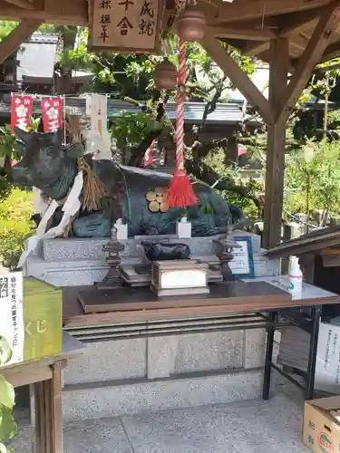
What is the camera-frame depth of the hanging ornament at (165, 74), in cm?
365.6
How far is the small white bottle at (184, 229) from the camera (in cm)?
404.3
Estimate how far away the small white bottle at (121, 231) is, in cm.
386.1
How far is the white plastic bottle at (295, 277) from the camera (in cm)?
364.1
